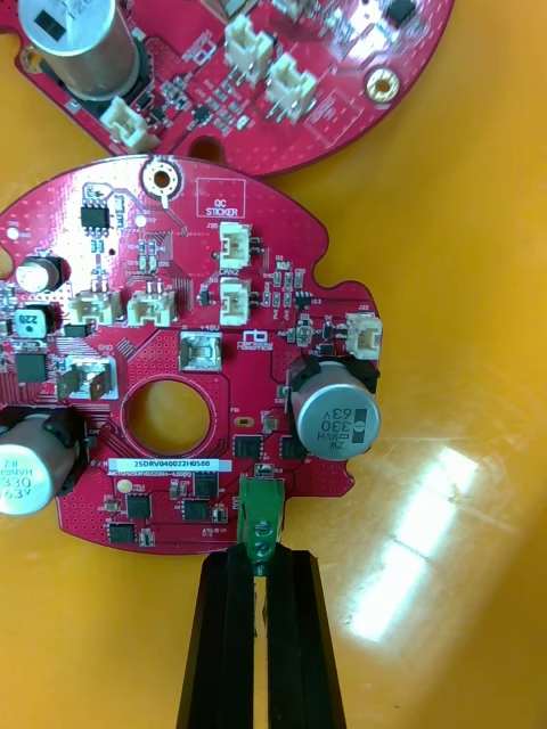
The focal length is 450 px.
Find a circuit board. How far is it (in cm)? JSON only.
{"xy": [145, 269], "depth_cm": 8.7}
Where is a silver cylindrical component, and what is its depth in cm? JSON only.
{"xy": [96, 49], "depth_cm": 7.2}
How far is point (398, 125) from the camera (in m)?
0.103
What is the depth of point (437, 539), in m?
0.119
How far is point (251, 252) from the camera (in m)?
0.088
